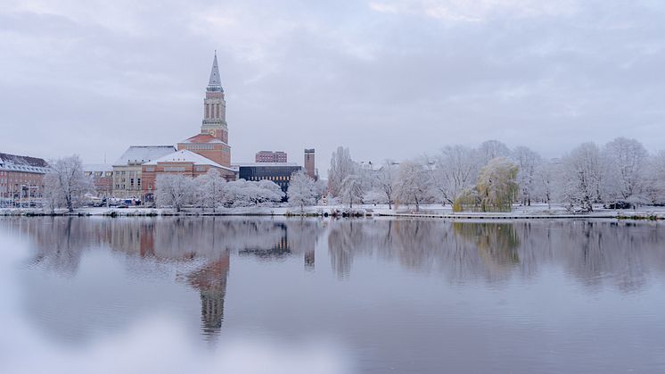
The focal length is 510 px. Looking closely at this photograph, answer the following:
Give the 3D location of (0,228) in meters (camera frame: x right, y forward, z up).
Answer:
(-26.54, 40.97, -3.35)

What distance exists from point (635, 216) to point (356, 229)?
89.3 ft

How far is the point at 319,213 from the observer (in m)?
60.3

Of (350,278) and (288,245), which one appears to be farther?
(288,245)

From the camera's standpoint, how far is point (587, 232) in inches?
1282

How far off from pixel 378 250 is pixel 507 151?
55.7m

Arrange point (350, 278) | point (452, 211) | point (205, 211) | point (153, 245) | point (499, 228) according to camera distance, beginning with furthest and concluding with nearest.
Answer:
1. point (205, 211)
2. point (452, 211)
3. point (499, 228)
4. point (153, 245)
5. point (350, 278)

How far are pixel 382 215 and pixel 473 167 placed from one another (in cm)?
1164

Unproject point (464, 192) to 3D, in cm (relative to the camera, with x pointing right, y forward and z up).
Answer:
(1328, 5144, -54)

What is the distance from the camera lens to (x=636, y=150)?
55.1 m

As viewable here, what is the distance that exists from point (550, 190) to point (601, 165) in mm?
9320

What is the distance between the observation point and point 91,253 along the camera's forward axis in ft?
75.6

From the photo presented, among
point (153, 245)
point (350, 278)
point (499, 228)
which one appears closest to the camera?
point (350, 278)

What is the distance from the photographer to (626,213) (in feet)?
157

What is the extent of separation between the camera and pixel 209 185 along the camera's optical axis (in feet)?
212

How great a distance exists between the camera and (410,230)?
35625 mm

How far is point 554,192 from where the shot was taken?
5372 cm

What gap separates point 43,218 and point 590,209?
194 ft

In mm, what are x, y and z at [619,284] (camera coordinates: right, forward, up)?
(8276, 14758, -2797)

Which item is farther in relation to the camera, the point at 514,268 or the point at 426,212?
the point at 426,212

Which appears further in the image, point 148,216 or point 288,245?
point 148,216

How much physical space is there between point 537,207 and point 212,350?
58.0 m

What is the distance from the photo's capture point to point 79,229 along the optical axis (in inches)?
1506
